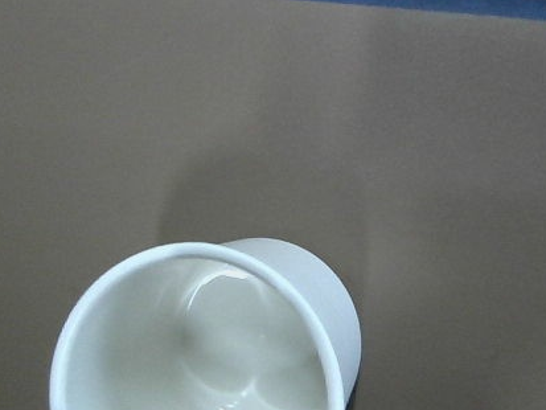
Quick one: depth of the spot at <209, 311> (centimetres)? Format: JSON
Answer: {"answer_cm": 28.2}
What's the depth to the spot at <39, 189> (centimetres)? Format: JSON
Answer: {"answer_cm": 31.1}
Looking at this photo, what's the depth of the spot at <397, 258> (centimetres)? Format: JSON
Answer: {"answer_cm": 26.8}
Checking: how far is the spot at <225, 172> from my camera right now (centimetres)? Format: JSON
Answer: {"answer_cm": 28.8}
